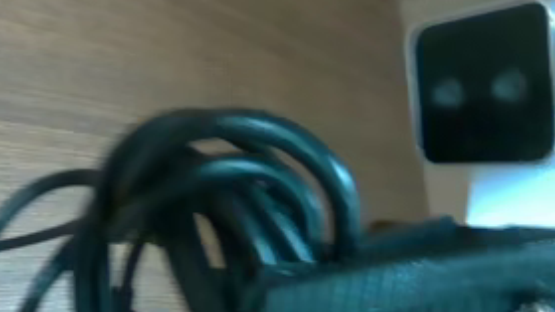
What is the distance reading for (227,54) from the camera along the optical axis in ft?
1.92

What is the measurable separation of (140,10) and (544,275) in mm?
415

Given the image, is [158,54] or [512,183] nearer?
[512,183]

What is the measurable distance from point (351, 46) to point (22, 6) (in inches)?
17.84

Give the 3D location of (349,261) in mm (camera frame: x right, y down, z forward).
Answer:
(14, 22, 138)

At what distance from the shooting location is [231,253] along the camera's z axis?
132 millimetres

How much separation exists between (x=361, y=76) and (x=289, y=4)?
5.79 inches

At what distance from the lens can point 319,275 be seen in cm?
12.9

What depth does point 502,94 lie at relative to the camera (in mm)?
185

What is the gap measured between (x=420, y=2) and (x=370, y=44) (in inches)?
4.71

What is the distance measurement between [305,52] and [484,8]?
0.52 metres

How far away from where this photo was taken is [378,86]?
83.1 centimetres

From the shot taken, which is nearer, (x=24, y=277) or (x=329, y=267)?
(x=329, y=267)

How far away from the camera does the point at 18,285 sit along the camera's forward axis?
362 mm

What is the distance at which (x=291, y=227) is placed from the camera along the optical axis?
137 millimetres

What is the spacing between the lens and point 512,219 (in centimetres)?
18.7

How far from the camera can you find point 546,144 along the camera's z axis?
0.586ft

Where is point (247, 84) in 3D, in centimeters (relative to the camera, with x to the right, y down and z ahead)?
(-3.0, -6.4, 60.3)

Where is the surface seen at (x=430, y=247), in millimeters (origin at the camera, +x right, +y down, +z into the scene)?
(32, 20, 148)

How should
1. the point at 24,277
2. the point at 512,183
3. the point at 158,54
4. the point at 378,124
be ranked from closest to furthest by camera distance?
the point at 512,183, the point at 24,277, the point at 158,54, the point at 378,124

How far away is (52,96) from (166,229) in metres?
0.31

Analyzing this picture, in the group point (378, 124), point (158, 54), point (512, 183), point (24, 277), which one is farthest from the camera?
point (378, 124)

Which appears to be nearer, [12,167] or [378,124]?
[12,167]
